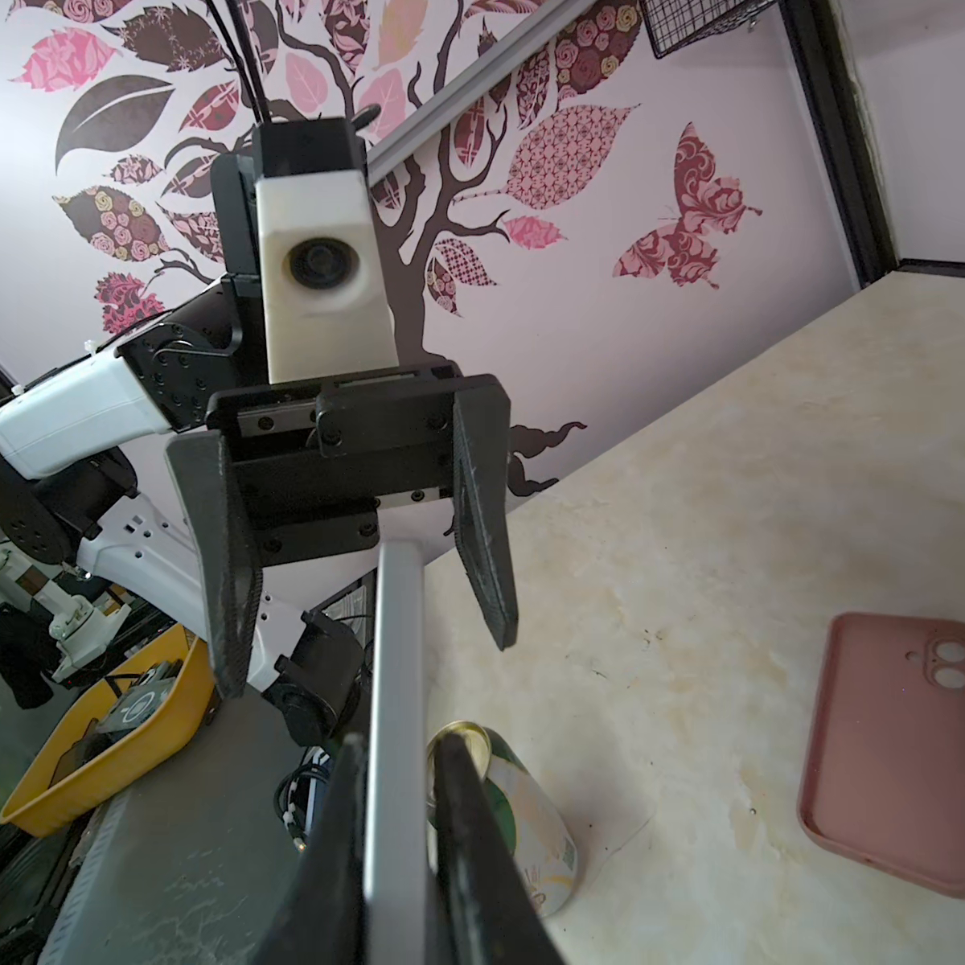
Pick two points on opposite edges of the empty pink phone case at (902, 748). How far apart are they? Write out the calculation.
Physical span ≈ 15.4 cm
Opposite edges: (890, 873), (915, 618)
Span in the image = √((915 - 890)² + (873 - 618)²) = 256 px
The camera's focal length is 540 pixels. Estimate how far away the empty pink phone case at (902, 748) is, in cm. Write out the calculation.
Distance = focal length · physical span / span in the image = 540 · 15.4 / 256 = 32.5 cm
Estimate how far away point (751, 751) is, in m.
0.36
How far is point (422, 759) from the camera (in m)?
0.07
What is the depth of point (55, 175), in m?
0.63
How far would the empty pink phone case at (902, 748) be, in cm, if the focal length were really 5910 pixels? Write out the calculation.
Distance = focal length · physical span / span in the image = 5910 · 15.4 / 256 = 355.5 cm
